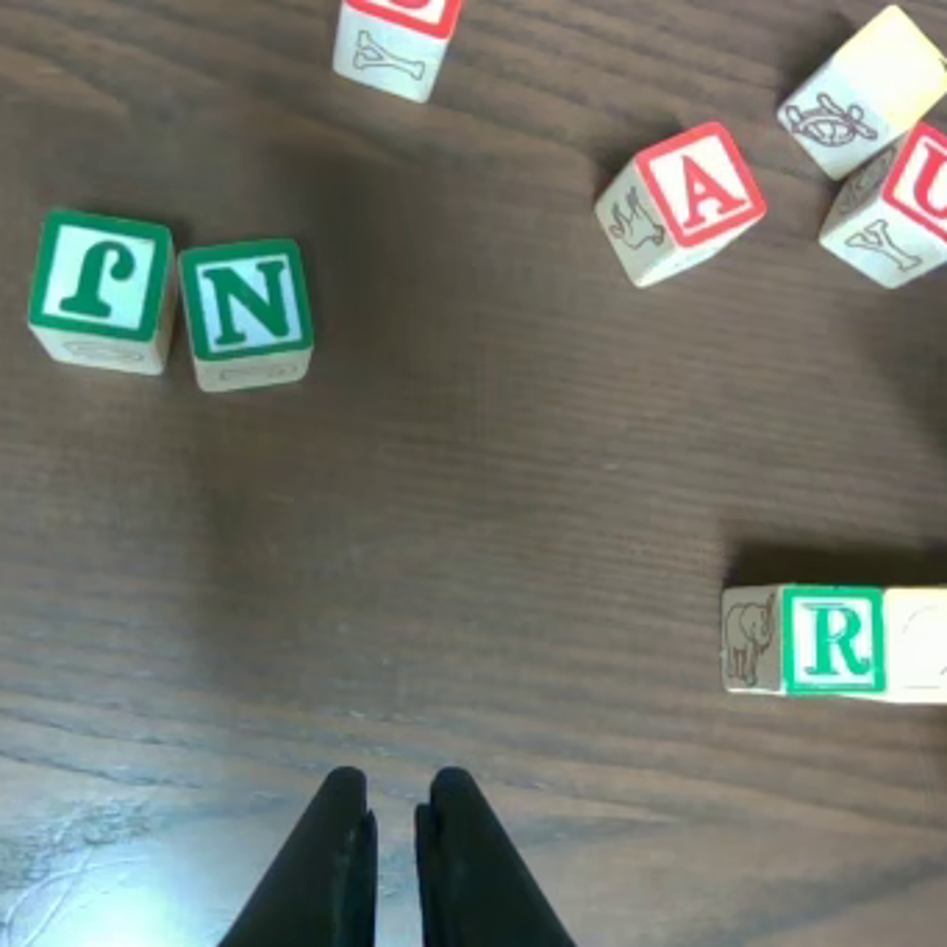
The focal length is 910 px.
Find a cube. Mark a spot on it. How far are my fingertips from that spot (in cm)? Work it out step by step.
Where the fingertips would meet: pixel (381, 820), depth: about 9.5 cm
Cube: pixel (101, 281), depth: about 21.4 cm
Ahead = object depth - fingertip depth = 21.4 - 9.5 = 11.9 cm
Right of the fingertips: about -6.8 cm
Down from the fingertips: about -8.6 cm
Total distance = sqrt(ahead^2 + right^2 + down^2) = sqrt(11.9^2 + (-6.8)^2 + (-8.6)^2) = 16.2 cm
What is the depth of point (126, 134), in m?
0.251
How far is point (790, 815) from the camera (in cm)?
25.5
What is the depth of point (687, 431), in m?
0.265
